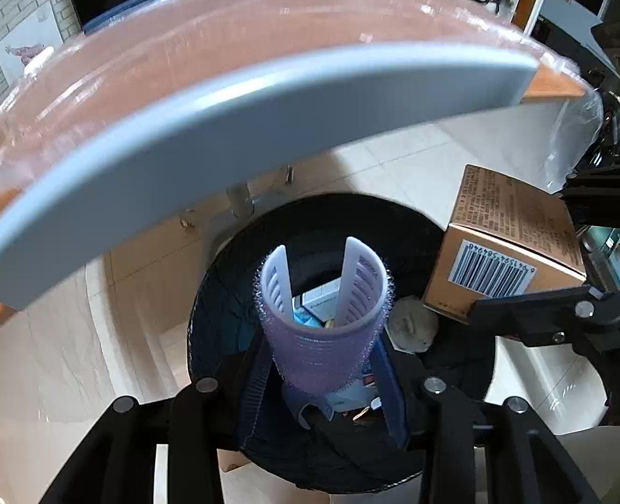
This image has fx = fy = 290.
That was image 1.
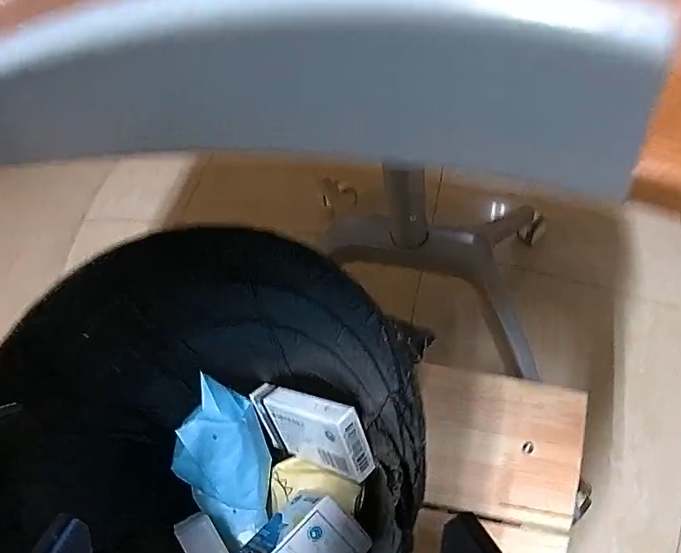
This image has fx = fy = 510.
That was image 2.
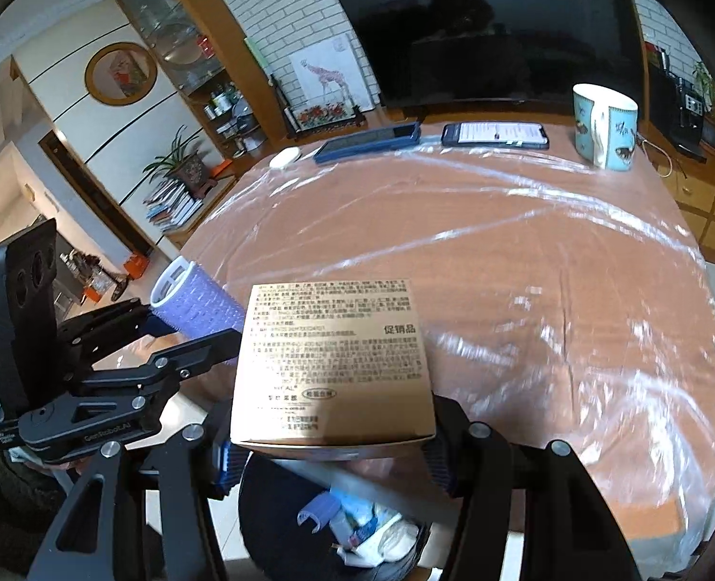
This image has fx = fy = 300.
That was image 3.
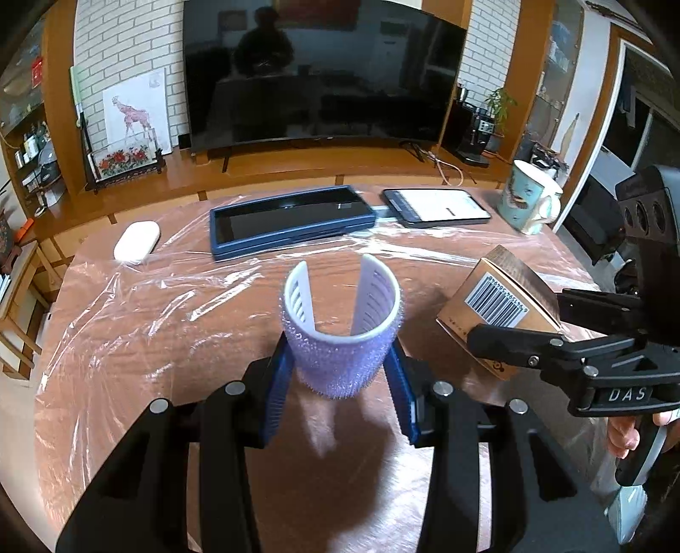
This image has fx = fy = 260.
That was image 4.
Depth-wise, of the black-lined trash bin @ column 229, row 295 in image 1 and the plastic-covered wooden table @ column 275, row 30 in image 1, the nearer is the plastic-covered wooden table.
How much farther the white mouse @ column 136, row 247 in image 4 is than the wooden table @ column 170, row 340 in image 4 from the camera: 1.5 inches.
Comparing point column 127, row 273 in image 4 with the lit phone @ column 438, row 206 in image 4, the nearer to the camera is point column 127, row 273 in image 4.
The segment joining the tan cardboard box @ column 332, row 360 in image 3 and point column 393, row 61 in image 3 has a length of 52.1 inches.
